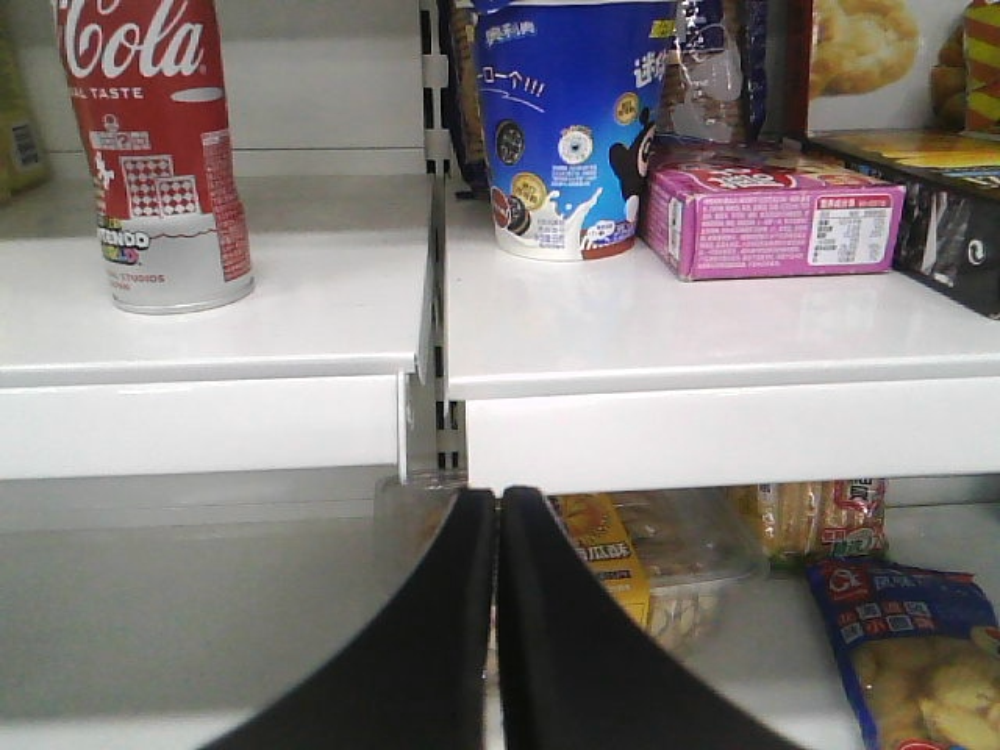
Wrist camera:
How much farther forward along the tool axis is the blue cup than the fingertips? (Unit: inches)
Around 9.0in.
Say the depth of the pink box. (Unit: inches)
Around 11.8in.
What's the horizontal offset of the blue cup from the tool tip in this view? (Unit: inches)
1.2in right.
